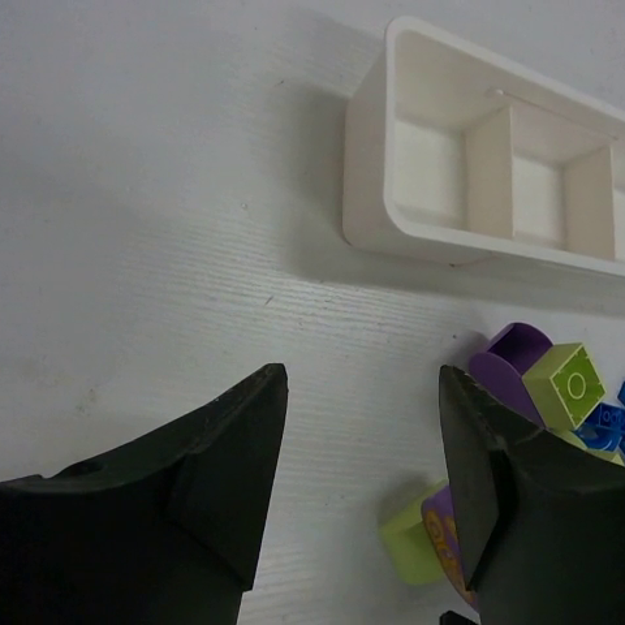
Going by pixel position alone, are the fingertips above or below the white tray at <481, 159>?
below
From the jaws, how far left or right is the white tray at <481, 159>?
0.059 m right
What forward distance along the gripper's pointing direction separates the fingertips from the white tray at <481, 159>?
about 0.174 m
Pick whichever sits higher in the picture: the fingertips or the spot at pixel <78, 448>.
the fingertips
